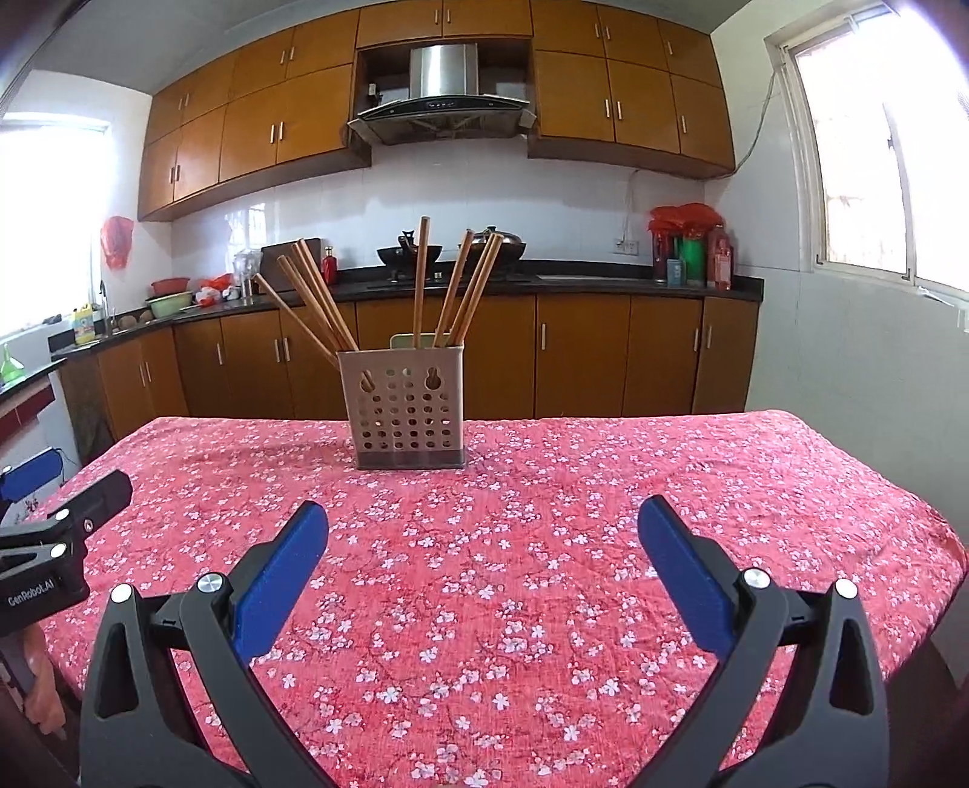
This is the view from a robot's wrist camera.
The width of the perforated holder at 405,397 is 0.128 m.
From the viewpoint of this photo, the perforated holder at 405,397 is 0.393 m away.
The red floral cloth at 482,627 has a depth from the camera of 0.218 m.
